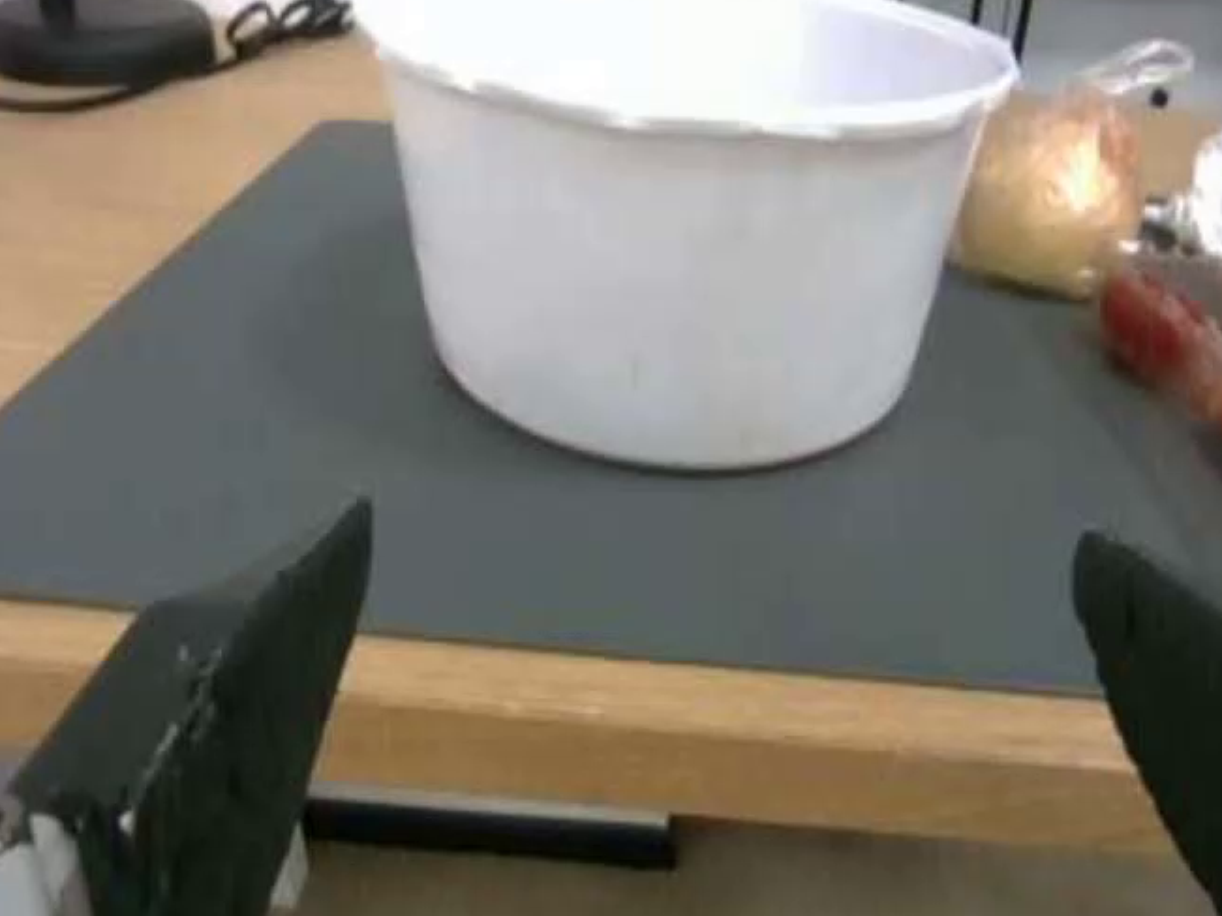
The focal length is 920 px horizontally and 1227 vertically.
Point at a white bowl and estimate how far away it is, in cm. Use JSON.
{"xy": [686, 198], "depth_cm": 25.9}
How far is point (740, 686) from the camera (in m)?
0.243
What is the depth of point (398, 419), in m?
0.327
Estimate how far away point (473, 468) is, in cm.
30.8
